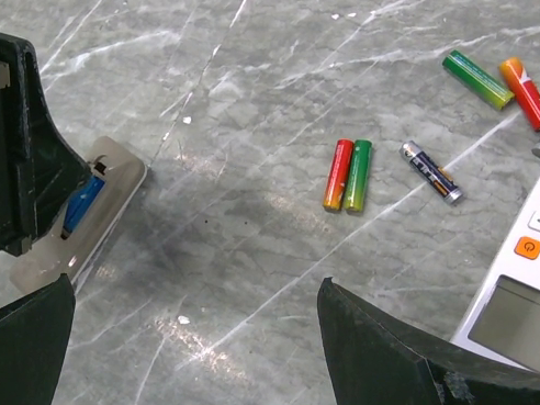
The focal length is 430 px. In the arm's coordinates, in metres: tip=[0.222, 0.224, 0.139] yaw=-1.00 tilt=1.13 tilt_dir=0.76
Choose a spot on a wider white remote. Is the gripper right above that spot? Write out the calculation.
Wider white remote: pixel (514, 308)
Spot straight below the gripper: (280, 310)
Error right in the image ≈ 0.119 m
Error up in the image ≈ -0.002 m
Image right, in the arm's axes = (cos(yaw), sin(yaw)) = (cos(-1.00), sin(-1.00)) = (0.540, -0.841)
Image up, in the arm's axes = (-sin(yaw), cos(yaw)) = (0.841, 0.540)
Move = error right · image right + error up · image up = 0.119 · (0.540, -0.841) + (-0.002) · (0.841, 0.540) = (0.063, -0.101) m
Goal = tip + move = (0.222, 0.224) + (0.063, -0.101) = (0.285, 0.123) m
Length of the move = √(0.063² + (-0.101)²) = 0.119 m
Lined up (within 0.02 m)? 0.119 ≥ 0.02, so no
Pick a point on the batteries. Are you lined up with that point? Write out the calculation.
Batteries: pixel (341, 176)
Spot straight below the gripper: (280, 310)
Error right in the image ≈ 0.042 m
Error up in the image ≈ 0.079 m
Image right, in the arm's axes = (cos(yaw), sin(yaw)) = (cos(-1.00), sin(-1.00)) = (0.540, -0.841)
Image up, in the arm's axes = (-sin(yaw), cos(yaw)) = (0.841, 0.540)
Move = error right · image right + error up · image up = 0.042 · (0.540, -0.841) + 0.079 · (0.841, 0.540) = (0.089, 0.007) m
Goal = tip + move = (0.222, 0.224) + (0.089, 0.007) = (0.311, 0.231) m
Length of the move = √(0.089² + 0.007²) = 0.089 m
Lined up (within 0.02 m)? 0.089 ≥ 0.02, so no
